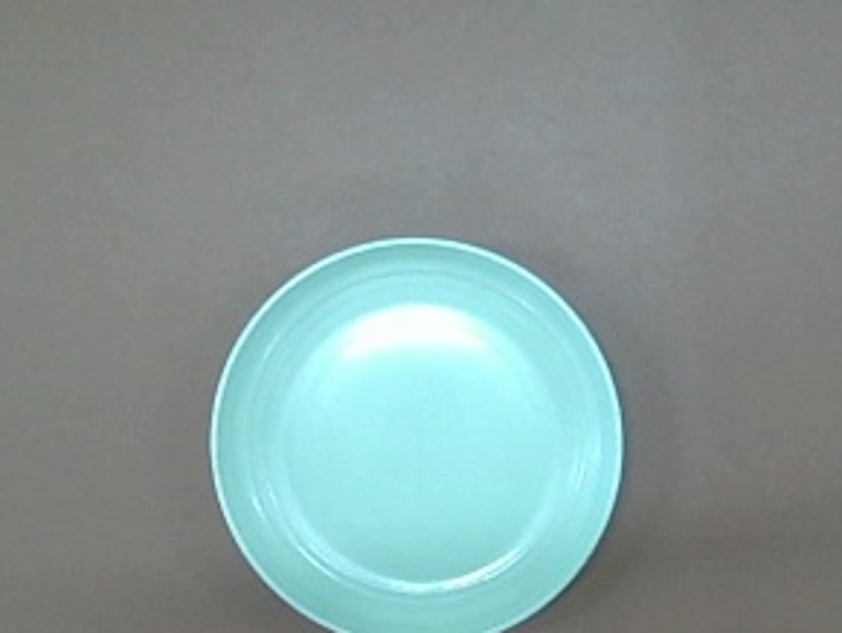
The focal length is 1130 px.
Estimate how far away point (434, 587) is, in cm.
55.9
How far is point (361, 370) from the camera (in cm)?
54.8
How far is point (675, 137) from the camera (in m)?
0.541
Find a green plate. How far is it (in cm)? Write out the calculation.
Location: (416, 439)
Endpoints: (210, 444), (622, 444)
Size in pixels = 622 - 210 = 412 px
True size ≈ 19.7 cm
Depth = focal length * true size / size in pixels = 1130 * 19.7 / 412 = 54.0 cm
